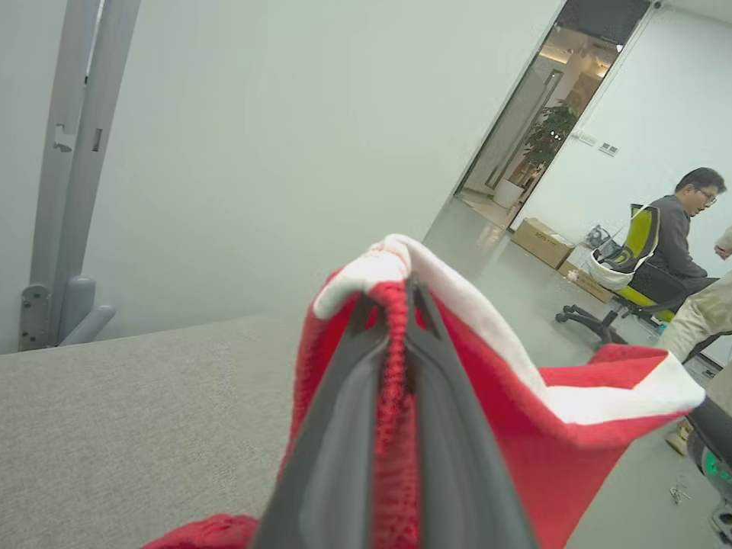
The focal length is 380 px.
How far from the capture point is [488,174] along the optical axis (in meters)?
4.502

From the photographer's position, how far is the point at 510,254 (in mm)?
3367

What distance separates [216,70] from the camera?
22.78 inches

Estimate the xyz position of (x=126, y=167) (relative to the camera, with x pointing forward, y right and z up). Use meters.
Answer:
(0.582, -0.373, 0.167)

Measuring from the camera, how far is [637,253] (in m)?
2.034

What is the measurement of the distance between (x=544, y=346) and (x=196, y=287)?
5.784 feet

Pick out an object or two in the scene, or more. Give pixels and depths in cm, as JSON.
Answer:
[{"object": "metal post", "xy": [72, 175], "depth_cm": 53.9}, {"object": "seated person", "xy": [681, 229], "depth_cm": 196.8}]

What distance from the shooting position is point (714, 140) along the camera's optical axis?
2.815 m

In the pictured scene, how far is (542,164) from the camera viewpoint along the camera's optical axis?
4.043 m

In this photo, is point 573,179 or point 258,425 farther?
point 573,179

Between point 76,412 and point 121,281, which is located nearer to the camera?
point 76,412

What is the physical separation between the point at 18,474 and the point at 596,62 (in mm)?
4837

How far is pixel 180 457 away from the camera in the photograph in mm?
334

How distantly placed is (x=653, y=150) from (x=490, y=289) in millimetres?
2277

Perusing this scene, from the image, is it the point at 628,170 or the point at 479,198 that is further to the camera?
the point at 479,198

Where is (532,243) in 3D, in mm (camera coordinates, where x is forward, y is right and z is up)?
(3637, 1671, 311)

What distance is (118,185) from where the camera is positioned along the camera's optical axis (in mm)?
592

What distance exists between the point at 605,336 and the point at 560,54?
3.335 meters
